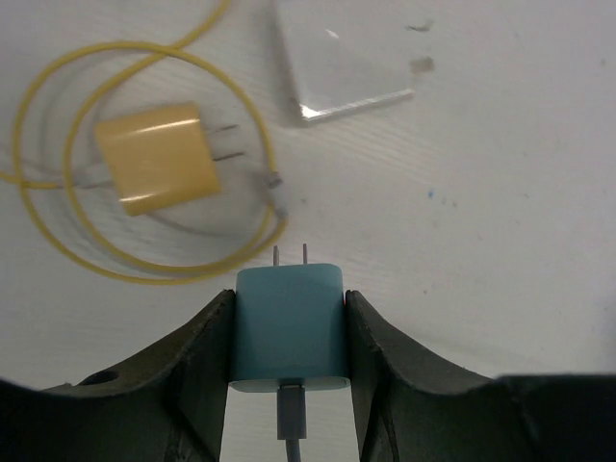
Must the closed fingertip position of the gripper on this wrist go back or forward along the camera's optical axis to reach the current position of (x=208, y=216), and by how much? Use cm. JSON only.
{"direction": "forward", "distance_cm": 4.8}

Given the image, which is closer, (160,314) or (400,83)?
(400,83)

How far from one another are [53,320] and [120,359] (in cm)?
3.9

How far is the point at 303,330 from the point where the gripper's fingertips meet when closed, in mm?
24

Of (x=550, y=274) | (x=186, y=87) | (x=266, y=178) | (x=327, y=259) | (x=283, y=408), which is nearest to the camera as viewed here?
(x=283, y=408)

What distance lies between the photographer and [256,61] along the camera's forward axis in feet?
0.595

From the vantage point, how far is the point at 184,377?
7.9 cm

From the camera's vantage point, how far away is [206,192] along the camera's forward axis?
169 mm

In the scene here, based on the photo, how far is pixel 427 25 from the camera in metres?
0.197

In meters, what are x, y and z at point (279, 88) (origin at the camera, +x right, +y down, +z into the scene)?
(-0.017, -0.073, 0.187)

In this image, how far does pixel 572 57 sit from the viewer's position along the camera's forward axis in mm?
223

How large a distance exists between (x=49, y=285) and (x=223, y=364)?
127 mm

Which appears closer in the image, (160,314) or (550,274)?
(160,314)

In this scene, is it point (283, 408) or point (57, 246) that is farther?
point (57, 246)

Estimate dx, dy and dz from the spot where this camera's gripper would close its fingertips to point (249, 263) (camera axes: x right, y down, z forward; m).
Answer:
(-0.027, -0.008, 0.059)

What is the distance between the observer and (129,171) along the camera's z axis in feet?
0.514

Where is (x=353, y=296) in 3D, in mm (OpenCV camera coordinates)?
(14, 22, 132)

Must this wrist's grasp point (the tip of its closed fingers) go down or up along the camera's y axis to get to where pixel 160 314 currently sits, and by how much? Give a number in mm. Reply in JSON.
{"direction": "down", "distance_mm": 19}

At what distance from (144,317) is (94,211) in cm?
6.1

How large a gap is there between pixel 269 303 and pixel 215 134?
0.321 ft

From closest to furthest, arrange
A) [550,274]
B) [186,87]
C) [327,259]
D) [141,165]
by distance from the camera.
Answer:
[141,165] < [186,87] < [327,259] < [550,274]

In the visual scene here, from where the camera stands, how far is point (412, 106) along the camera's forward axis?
207mm

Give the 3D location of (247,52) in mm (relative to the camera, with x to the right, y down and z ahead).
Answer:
(-32, -88, 180)

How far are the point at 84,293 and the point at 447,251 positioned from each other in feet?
0.684

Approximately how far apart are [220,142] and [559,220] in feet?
0.744

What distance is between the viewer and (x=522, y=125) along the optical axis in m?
0.227

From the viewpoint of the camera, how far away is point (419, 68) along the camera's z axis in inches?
7.95
